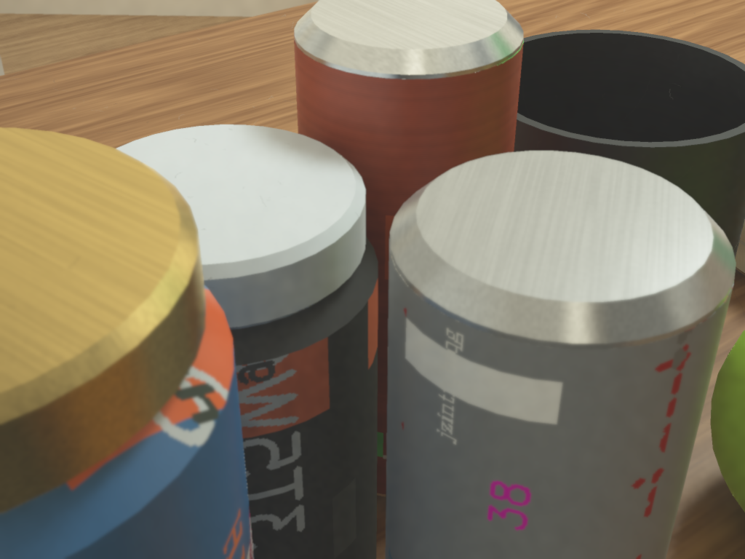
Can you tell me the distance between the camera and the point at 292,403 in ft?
0.65

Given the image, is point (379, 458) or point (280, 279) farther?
point (379, 458)

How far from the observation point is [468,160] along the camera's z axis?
226mm

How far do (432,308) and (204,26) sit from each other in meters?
2.40

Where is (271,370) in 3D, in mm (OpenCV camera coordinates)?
(-19, 17, 191)

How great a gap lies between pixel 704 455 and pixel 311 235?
17.0 centimetres

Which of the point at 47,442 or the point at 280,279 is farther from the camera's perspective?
the point at 280,279

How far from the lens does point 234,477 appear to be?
136 millimetres

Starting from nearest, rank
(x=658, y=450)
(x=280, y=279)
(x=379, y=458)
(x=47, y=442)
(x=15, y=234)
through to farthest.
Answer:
1. (x=47, y=442)
2. (x=15, y=234)
3. (x=658, y=450)
4. (x=280, y=279)
5. (x=379, y=458)

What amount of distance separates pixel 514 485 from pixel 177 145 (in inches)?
4.34

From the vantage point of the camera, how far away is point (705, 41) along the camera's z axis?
581 mm

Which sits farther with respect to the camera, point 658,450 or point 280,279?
point 280,279

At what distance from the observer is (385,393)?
0.26 meters

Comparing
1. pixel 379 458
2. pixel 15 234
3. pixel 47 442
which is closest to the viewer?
pixel 47 442

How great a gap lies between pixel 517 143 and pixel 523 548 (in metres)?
0.15

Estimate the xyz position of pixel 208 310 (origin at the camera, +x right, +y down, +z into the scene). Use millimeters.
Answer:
(-23, 4, 140)

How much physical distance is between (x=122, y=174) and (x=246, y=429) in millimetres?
76

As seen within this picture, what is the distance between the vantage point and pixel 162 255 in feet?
0.39

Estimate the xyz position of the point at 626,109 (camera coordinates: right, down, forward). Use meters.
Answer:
(0.088, -0.059, 0.348)

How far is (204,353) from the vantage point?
13.0 centimetres

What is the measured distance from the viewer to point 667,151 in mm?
267

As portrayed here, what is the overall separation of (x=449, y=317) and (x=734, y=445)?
0.465ft

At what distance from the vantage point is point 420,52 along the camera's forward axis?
212 mm
